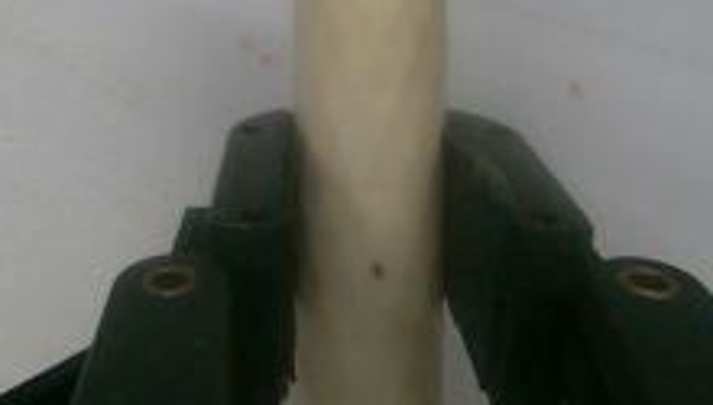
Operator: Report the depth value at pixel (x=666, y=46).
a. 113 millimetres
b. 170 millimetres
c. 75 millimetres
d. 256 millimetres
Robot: b
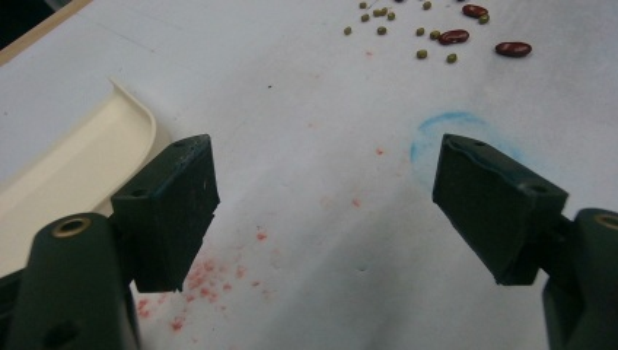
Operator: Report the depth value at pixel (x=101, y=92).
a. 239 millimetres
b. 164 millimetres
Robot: a
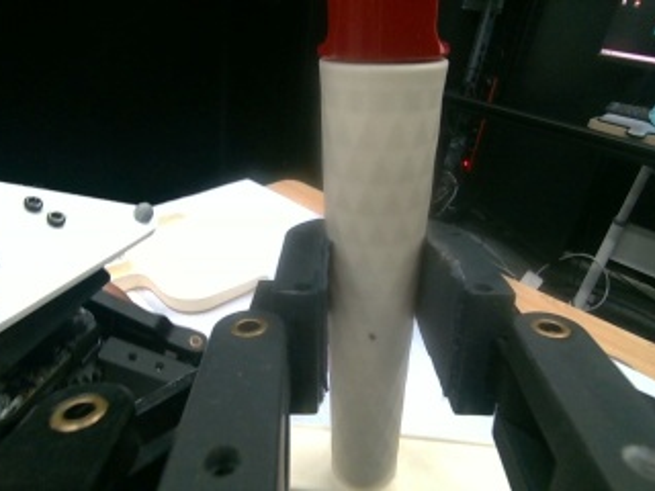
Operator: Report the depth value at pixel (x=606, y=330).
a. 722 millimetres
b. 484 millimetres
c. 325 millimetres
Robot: b
